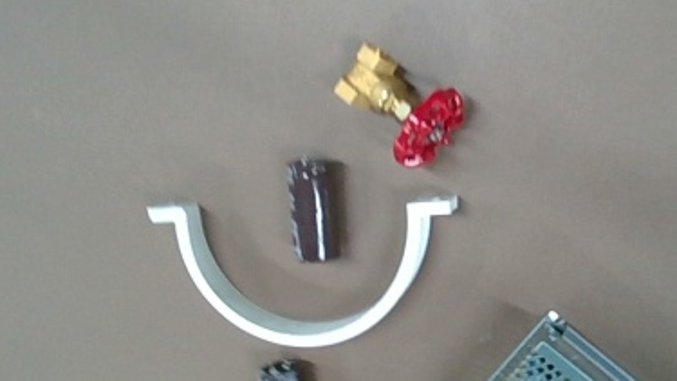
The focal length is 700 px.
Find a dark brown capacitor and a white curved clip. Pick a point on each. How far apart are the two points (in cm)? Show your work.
Dark brown capacitor: pixel (307, 177), depth ≈ 42.2 cm
White curved clip: pixel (264, 324), depth ≈ 45.2 cm
Difference in the image plane ≈ 10.0 cm
Depth difference = 45.2 − 42.2 = 3.0 cm
Total distance = √(difference in the image plane² + depth difference²) = √(10.0² + 3.0²) = 10.4 cm
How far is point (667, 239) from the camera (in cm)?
40.8
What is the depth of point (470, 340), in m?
0.443
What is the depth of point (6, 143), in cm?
49.0
